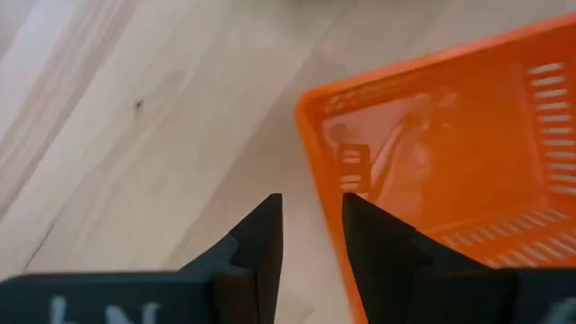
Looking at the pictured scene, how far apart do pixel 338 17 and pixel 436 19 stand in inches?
2.23

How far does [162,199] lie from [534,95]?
223 millimetres

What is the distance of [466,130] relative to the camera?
17.2 centimetres

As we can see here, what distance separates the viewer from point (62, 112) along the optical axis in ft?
0.547

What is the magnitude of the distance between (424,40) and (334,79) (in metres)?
0.056

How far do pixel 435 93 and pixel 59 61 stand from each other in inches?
8.31

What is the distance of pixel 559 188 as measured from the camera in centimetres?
17.6

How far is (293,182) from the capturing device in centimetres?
17.6

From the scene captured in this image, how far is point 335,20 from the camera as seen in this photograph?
0.550 ft

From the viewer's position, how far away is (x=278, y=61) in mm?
169

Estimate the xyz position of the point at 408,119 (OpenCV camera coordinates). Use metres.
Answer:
(0.068, -0.024, 0.170)

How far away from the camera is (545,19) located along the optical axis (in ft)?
0.563

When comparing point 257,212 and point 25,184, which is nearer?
point 257,212

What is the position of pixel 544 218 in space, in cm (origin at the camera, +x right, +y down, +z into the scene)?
(15.3, 3.4, 17.7)

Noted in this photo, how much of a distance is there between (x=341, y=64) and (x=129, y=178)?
138 millimetres

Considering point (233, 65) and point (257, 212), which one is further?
point (233, 65)

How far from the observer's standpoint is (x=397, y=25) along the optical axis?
6.66 inches

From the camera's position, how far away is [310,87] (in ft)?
0.561

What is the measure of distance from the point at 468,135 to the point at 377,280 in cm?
13.4

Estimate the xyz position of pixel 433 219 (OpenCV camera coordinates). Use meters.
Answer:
(0.086, 0.034, 0.177)
